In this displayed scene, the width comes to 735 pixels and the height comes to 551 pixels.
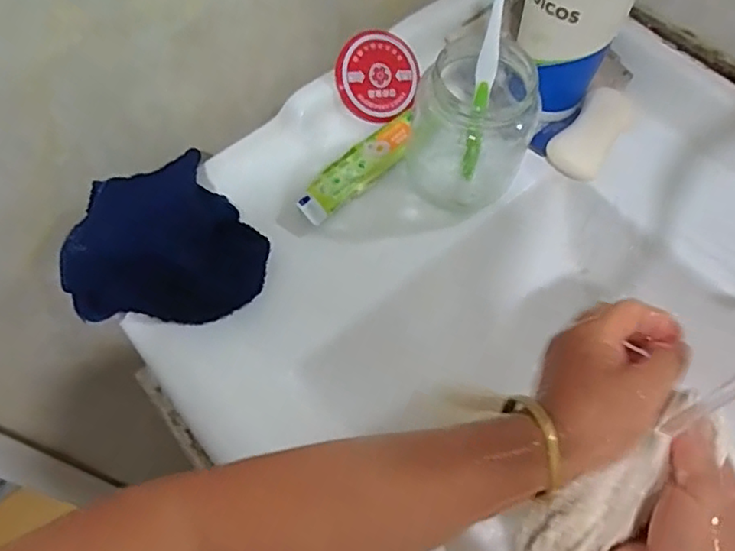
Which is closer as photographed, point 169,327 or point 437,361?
point 169,327

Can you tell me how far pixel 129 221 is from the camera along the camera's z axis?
14.77 inches

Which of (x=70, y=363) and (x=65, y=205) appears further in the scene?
(x=70, y=363)

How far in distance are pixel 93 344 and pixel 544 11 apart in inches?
18.97

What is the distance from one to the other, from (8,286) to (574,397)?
1.365 feet

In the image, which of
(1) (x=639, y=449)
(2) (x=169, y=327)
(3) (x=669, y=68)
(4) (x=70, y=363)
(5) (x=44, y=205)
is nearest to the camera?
(1) (x=639, y=449)

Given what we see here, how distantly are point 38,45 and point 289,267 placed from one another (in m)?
0.212

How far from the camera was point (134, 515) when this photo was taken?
0.220 metres

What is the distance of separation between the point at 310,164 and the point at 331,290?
10.3cm

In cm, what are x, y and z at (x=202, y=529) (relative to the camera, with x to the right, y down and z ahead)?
(-6.3, 9.7, 22.9)

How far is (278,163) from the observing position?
46.4 centimetres

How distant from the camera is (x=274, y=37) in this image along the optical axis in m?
0.474

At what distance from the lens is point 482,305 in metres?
0.501

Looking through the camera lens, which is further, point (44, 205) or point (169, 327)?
point (44, 205)

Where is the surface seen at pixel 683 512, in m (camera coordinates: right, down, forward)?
(0.151, 0.114, 0.289)

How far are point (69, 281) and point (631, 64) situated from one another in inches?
18.42

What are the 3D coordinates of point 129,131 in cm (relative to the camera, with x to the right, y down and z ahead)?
(-17.8, -10.8, 44.6)

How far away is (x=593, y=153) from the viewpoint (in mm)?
470

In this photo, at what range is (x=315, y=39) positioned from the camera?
1.647ft

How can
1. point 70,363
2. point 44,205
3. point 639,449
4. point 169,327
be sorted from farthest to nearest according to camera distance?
point 70,363 > point 44,205 > point 169,327 > point 639,449

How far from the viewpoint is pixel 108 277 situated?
383 millimetres

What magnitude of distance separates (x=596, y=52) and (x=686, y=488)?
0.308m

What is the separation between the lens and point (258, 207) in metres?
0.450
